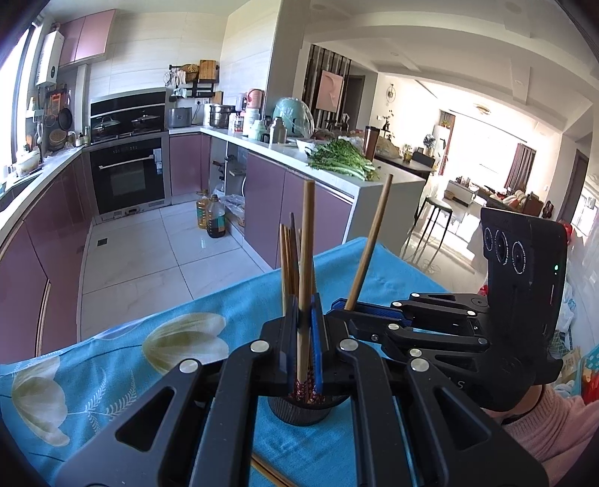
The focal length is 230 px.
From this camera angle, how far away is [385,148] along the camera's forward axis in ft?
7.11

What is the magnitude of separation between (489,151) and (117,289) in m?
6.53

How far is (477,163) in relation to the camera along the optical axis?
4.00m

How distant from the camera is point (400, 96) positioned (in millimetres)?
3997

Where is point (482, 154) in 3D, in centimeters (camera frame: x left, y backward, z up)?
(-418.5, -386.9, 202.9)

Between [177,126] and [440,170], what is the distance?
563.4 centimetres

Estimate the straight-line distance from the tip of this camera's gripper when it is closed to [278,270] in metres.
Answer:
0.30

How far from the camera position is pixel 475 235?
3.08 metres

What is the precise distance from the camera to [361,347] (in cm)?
7.9

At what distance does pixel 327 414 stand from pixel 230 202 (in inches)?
64.76

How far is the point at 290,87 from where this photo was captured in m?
1.59

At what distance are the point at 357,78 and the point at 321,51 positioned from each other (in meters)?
1.04

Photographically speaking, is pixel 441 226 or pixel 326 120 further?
pixel 326 120

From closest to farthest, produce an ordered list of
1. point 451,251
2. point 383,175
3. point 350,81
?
point 383,175
point 451,251
point 350,81

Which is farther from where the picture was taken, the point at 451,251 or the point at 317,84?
the point at 317,84

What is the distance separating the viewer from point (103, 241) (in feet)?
4.74

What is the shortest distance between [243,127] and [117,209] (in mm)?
1468

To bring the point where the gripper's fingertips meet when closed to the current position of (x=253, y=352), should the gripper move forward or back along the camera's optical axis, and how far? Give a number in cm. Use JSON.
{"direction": "back", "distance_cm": 5.5}

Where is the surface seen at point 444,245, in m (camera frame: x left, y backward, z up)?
(-1.909, -2.679, -0.041)

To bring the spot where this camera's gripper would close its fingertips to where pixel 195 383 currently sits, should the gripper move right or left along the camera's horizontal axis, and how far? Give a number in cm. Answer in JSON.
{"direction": "left", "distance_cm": 3.4}

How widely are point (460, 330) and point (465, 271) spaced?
276.6 cm

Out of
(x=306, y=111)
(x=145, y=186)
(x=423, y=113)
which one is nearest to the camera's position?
(x=306, y=111)

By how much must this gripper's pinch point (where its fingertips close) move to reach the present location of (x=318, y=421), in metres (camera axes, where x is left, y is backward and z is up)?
(-0.019, -0.081, -0.177)

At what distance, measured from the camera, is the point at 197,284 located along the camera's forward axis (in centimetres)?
133.4

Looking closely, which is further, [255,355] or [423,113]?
[423,113]

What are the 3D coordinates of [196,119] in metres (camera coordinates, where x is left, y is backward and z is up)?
(1.222, -2.199, 1.416)

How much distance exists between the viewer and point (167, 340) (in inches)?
10.33
